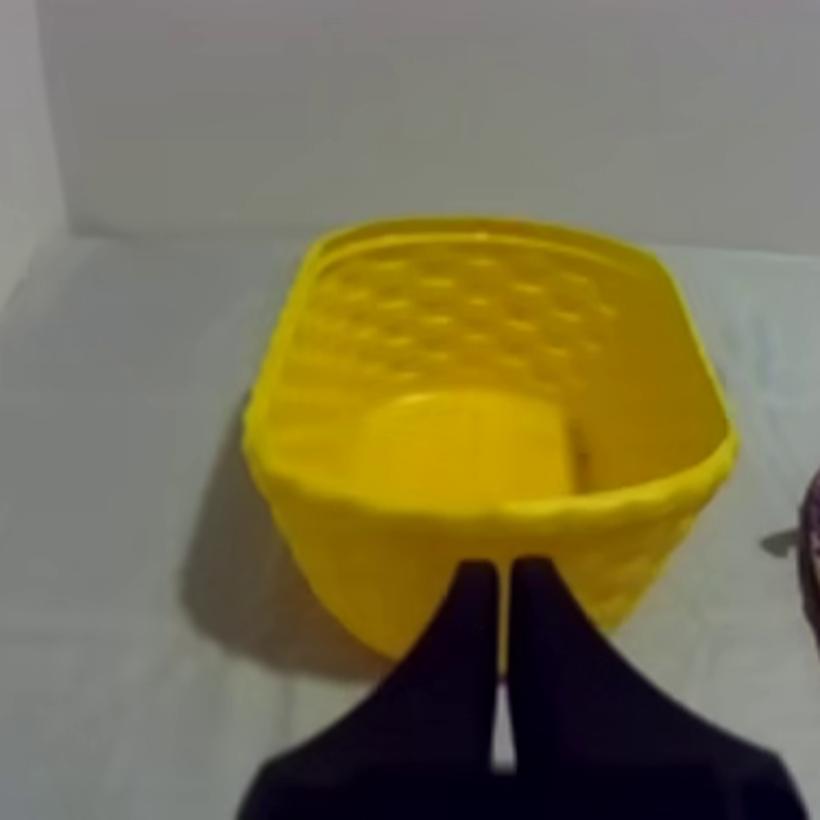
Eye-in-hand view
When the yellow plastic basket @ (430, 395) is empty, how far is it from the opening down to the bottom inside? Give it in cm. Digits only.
11.3
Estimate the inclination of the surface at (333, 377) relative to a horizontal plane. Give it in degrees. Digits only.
78
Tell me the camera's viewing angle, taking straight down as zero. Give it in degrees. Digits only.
53
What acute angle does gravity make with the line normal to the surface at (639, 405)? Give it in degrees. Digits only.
77
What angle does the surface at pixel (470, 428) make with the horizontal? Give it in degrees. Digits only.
2
